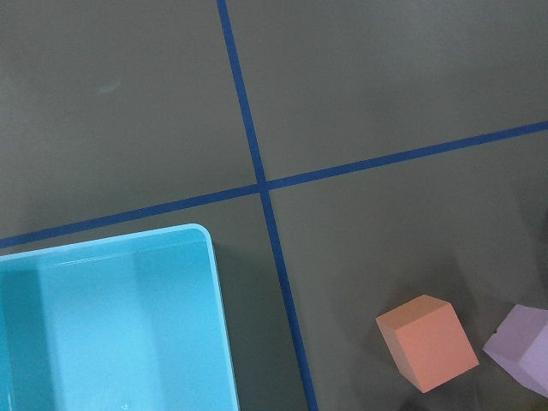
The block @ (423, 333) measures 7.5 cm across.
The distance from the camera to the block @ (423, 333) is 36.9 cm.
